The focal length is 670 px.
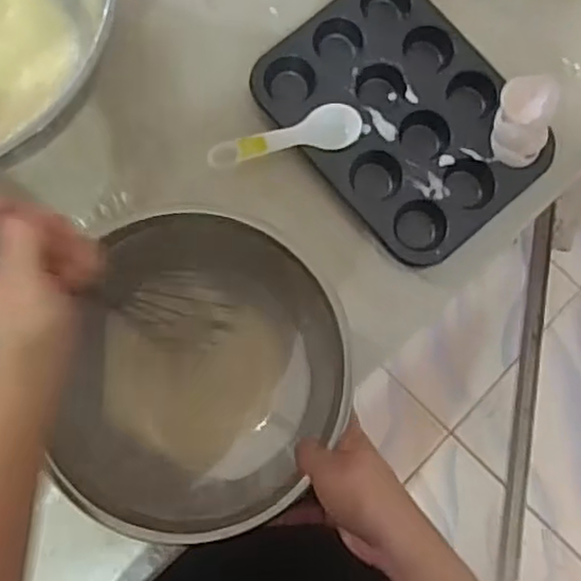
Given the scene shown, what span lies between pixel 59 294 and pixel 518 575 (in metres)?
1.13

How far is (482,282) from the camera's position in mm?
1329

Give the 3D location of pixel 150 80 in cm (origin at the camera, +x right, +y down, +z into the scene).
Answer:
(-13.5, -20.2, 63.2)

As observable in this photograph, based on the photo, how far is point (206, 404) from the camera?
0.58m

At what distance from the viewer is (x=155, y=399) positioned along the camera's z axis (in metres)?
0.58

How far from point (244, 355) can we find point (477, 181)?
26.8 cm

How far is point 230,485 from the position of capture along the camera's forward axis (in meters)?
0.55

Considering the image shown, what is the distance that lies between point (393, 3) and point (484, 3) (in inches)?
4.18

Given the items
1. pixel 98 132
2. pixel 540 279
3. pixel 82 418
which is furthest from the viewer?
pixel 540 279

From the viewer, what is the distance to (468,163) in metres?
0.61

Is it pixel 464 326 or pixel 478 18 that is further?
pixel 464 326

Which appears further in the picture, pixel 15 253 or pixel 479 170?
pixel 479 170

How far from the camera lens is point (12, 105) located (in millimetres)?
595

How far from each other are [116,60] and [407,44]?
0.28 m

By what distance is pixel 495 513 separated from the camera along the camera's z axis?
50.94 inches

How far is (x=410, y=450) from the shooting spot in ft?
4.29

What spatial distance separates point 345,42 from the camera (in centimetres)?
62.8

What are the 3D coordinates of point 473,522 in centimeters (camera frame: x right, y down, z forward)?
(34.3, 43.5, 129.3)

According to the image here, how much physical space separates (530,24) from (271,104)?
0.28 metres

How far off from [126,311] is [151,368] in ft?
0.18

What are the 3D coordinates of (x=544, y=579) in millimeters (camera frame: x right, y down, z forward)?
(460, 524, 1258)

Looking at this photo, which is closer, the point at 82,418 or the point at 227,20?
the point at 82,418

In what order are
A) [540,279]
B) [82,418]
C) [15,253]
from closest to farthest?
[15,253], [82,418], [540,279]
